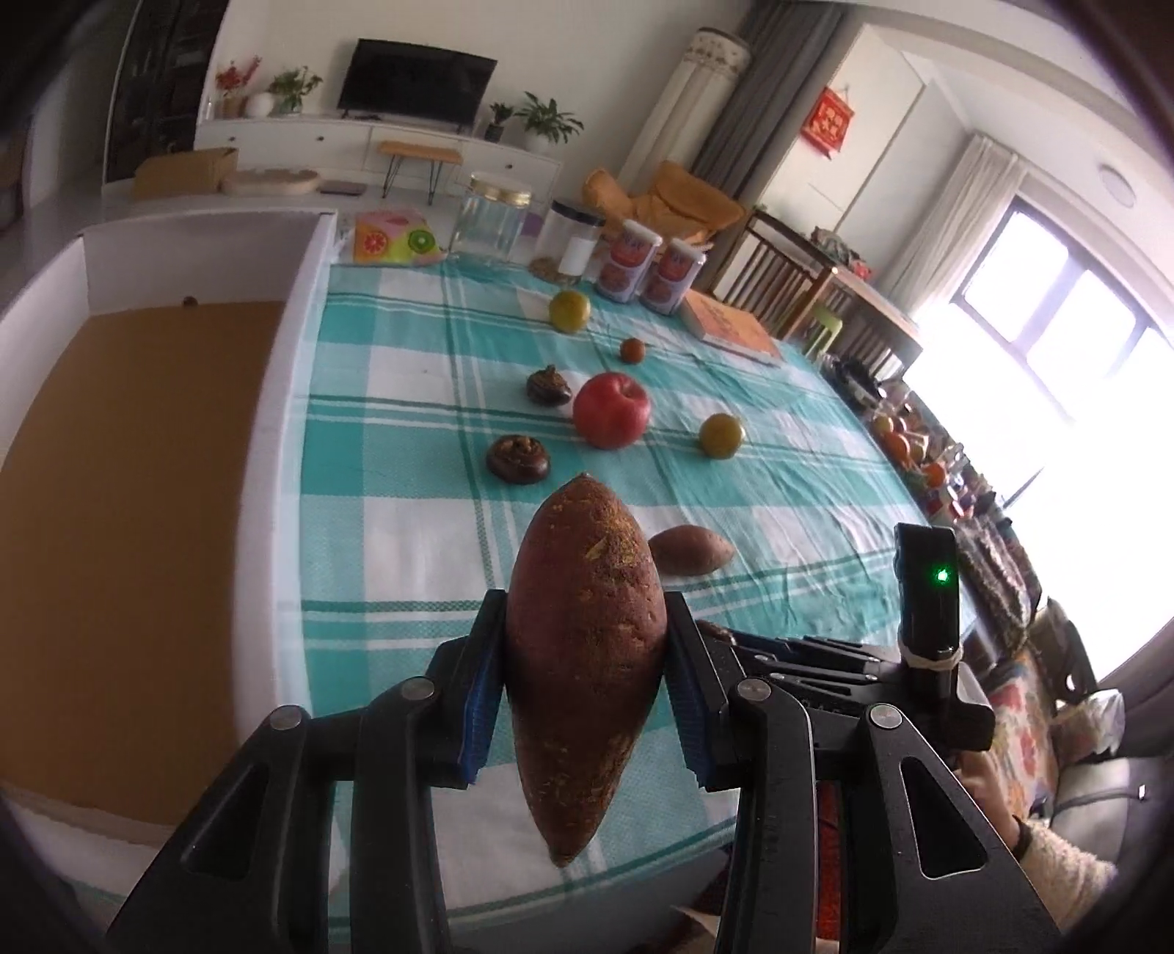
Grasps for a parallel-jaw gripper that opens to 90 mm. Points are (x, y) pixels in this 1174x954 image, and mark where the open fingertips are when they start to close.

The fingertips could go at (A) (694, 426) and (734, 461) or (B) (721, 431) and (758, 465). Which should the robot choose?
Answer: A

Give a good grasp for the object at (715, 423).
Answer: [[686, 424], [744, 459]]

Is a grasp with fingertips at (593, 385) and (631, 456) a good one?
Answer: Yes

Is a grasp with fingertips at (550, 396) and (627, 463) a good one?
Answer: No

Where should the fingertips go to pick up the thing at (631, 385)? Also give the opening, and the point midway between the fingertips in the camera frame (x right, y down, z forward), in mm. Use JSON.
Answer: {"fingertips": [[566, 392], [650, 441]], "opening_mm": 86, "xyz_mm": [24, -60, 392]}

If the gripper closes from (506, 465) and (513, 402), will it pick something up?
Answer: No

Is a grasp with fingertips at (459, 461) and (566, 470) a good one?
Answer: Yes

